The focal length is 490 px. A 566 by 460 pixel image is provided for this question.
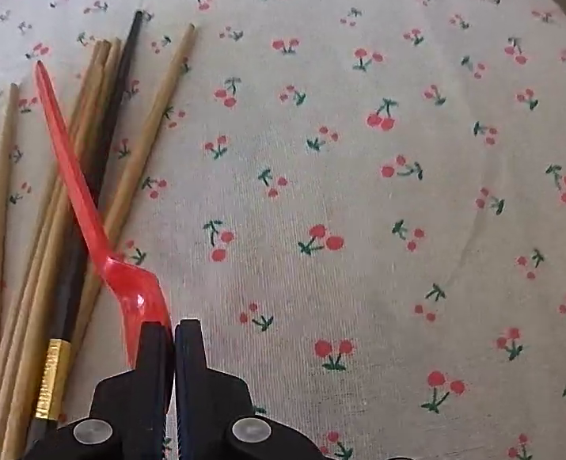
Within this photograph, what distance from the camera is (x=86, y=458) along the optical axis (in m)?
0.068

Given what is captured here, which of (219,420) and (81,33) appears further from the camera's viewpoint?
(81,33)

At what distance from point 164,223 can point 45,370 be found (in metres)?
0.079

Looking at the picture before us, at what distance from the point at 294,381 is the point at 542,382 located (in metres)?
0.093

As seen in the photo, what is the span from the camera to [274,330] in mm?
178

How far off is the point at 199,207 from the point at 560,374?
0.529 ft

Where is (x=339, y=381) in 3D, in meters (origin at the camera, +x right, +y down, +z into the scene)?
(0.022, 0.053, 0.167)

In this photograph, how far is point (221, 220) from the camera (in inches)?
7.86

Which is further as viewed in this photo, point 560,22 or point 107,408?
point 560,22

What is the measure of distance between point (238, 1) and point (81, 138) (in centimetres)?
12.1

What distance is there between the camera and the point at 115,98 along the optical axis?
23.0cm

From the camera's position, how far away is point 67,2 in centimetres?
27.9

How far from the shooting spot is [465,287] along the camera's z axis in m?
0.175

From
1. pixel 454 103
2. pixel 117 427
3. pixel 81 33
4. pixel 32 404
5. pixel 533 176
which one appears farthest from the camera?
pixel 81 33

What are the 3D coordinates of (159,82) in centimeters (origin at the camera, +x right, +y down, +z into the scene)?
(-6.2, -7.6, 23.8)

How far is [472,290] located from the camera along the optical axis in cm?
17.4

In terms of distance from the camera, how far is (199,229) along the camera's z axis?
199mm

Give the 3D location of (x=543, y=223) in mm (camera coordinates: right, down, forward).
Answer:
(108, -1, 180)

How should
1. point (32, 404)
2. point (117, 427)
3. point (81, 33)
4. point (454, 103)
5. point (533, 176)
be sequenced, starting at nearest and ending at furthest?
1. point (117, 427)
2. point (32, 404)
3. point (533, 176)
4. point (454, 103)
5. point (81, 33)

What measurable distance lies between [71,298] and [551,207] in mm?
200

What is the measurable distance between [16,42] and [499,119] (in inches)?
11.44

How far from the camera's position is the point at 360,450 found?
155mm

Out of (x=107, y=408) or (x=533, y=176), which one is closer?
(x=107, y=408)
